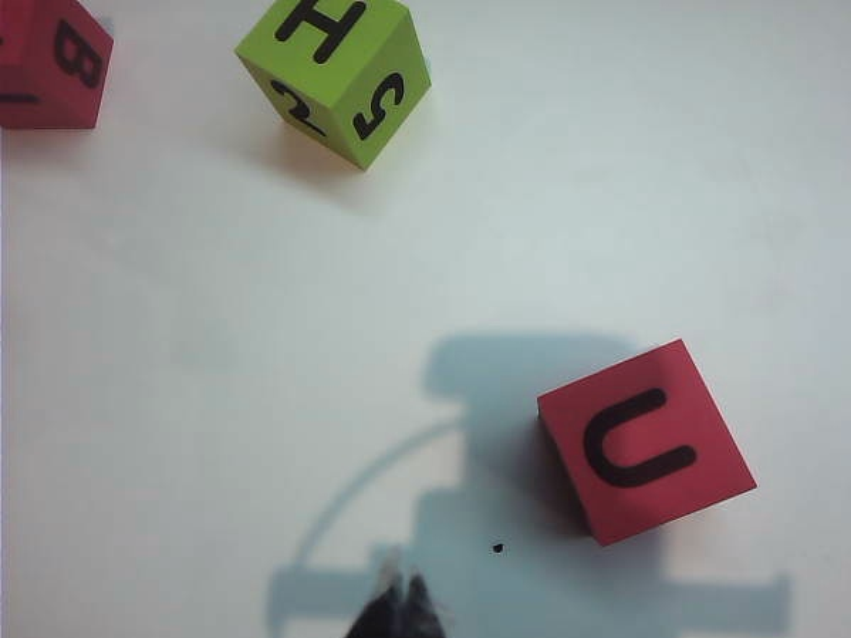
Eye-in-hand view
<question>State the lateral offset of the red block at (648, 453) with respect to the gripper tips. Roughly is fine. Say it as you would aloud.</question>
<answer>sixty-four millimetres right</answer>
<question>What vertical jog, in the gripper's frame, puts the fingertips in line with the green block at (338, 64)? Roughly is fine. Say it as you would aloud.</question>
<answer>forty-two millimetres up</answer>
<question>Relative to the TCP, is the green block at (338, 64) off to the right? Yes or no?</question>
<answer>no</answer>
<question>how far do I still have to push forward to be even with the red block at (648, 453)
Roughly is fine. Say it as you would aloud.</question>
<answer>ninety millimetres</answer>
